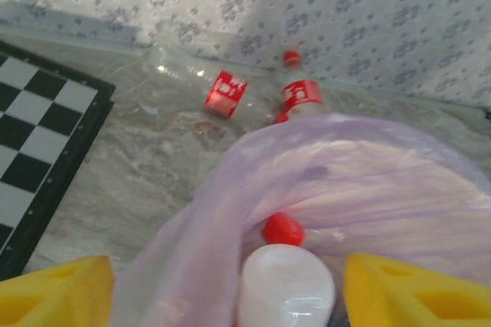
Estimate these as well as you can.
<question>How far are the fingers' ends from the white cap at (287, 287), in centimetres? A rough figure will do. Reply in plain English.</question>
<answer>From the fingertips, the distance to the white cap at (287, 287) comes to 13 centimetres.</answer>
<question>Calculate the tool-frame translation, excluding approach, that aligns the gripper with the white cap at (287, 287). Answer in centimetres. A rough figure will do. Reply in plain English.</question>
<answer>To center the white cap at (287, 287) on the tool axis, the gripper moves 4 centimetres to the right and 9 centimetres down.</answer>
